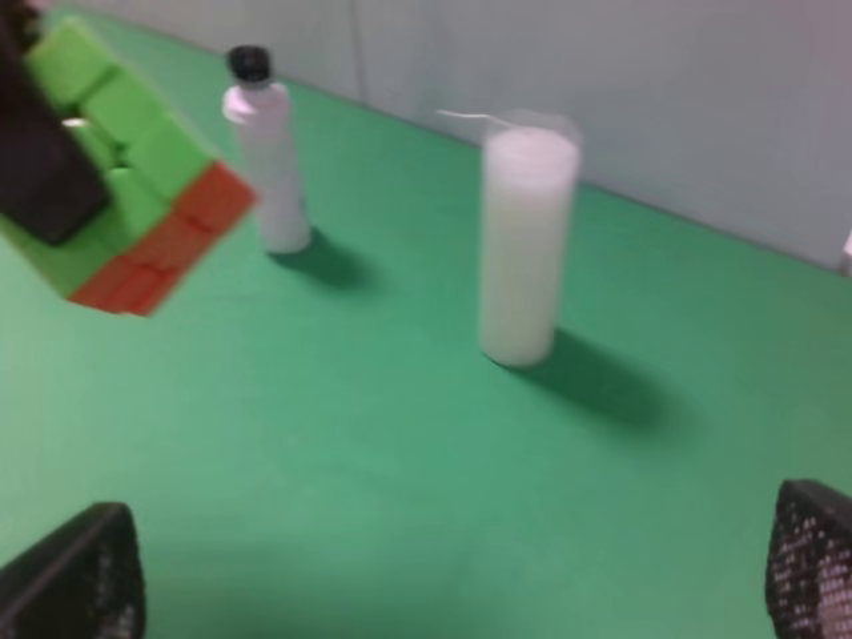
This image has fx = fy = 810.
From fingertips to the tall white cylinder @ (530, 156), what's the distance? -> About 29.7 centimetres.
